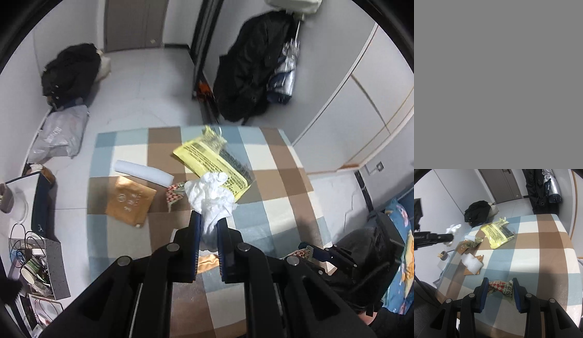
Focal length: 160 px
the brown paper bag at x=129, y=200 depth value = 0.204 meters.
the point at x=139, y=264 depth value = 0.064 meters.
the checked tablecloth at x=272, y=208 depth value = 0.257 meters.
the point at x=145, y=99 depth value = 0.936 meters.
